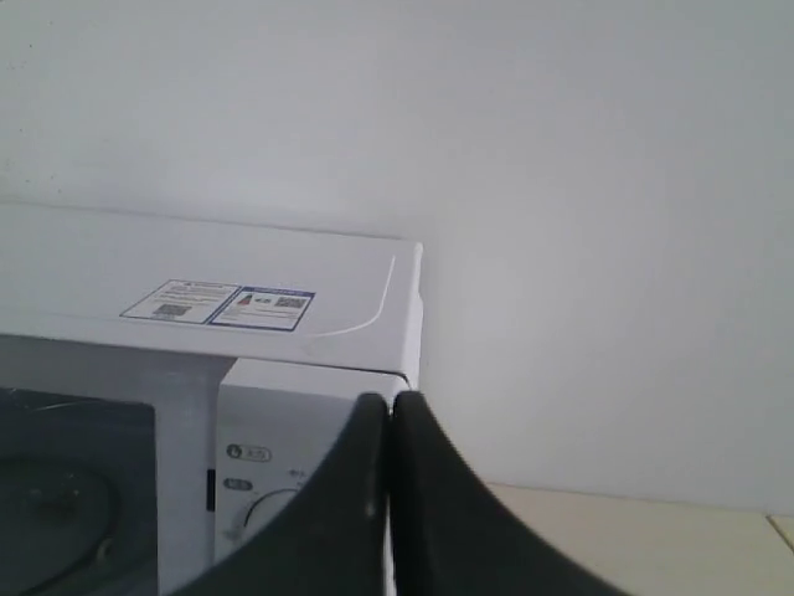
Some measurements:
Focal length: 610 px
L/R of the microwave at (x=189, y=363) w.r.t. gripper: left
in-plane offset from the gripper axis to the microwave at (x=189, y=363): 9cm left / 7cm down
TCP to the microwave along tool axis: 15cm
